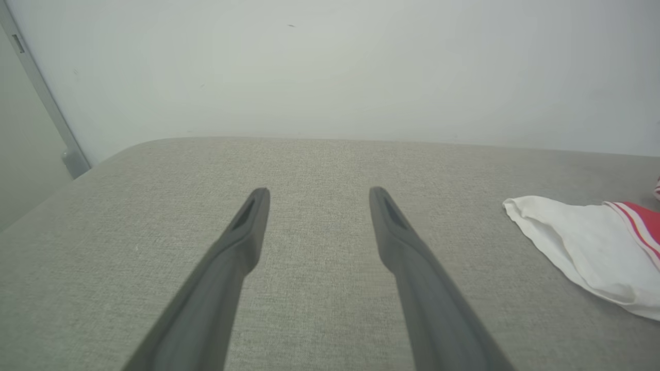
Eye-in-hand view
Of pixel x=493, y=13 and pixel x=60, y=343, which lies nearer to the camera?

Pixel x=60, y=343.

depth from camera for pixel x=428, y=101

0.540 m.

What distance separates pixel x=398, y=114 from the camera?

0.560 m.

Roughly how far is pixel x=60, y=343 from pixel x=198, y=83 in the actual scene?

0.522 m.

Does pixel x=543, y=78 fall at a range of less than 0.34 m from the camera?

No.

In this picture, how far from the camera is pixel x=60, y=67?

0.550 m.

